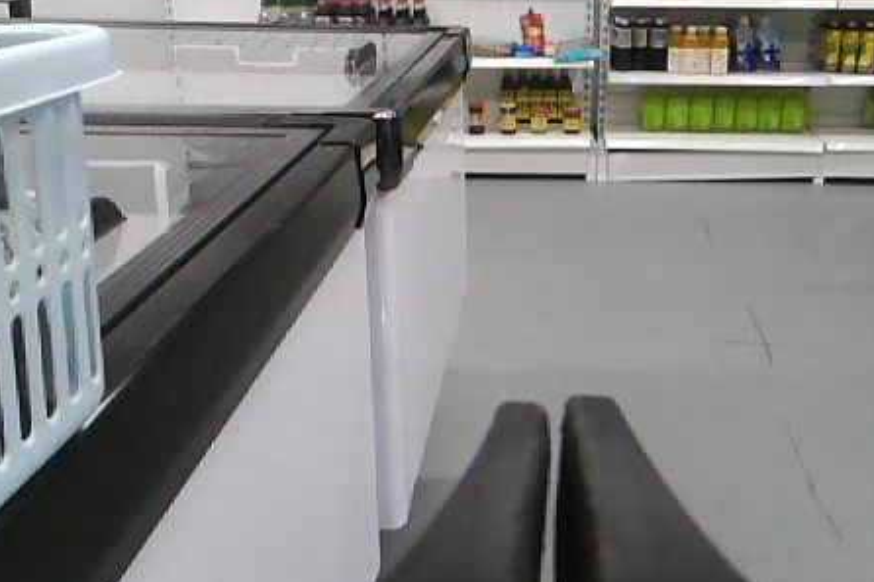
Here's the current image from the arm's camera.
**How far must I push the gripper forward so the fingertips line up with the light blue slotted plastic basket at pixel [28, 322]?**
Approx. 7.8 in.

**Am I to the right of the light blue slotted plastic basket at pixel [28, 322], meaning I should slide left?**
Yes.

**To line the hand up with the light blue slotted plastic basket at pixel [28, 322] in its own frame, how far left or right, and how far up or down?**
Left 7.0 in / down 3.2 in.

